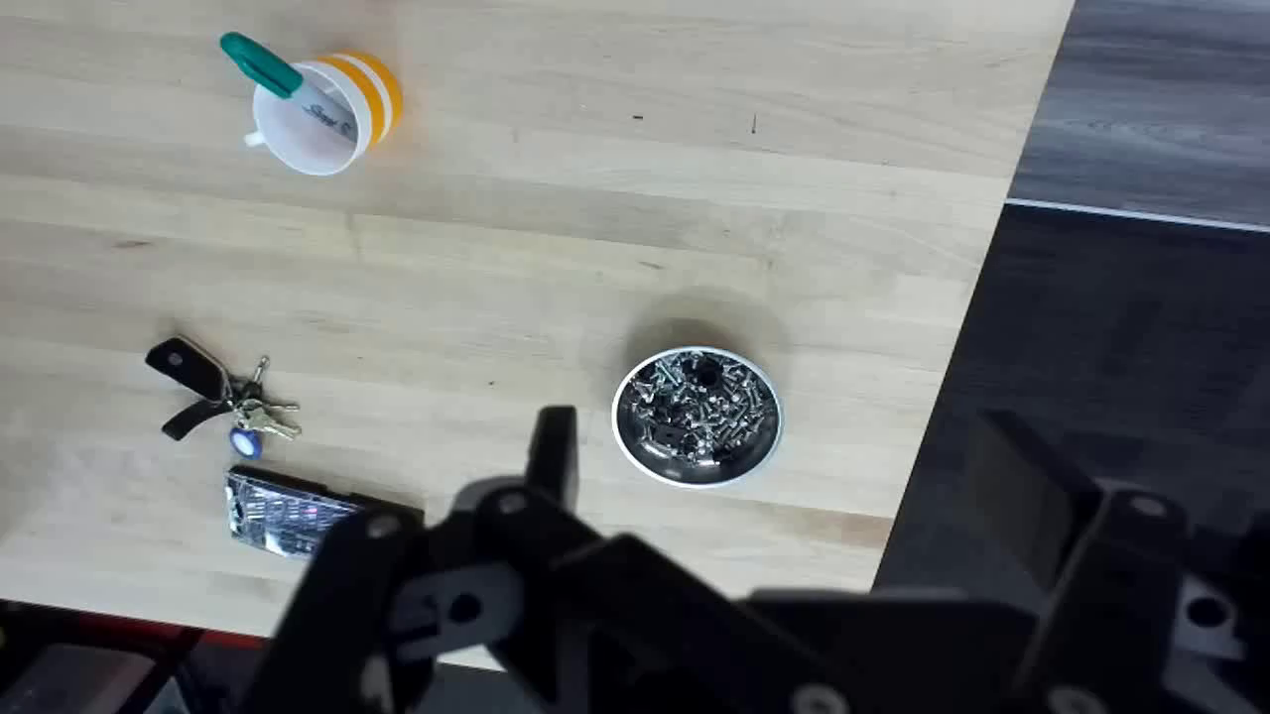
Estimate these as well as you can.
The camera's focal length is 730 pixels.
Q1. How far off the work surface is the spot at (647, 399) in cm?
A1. 2.6

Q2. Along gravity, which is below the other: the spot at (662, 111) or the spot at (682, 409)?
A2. spot at (662, 111)

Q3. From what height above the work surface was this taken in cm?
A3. 55.9

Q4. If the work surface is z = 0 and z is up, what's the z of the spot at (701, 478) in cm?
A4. 3.3

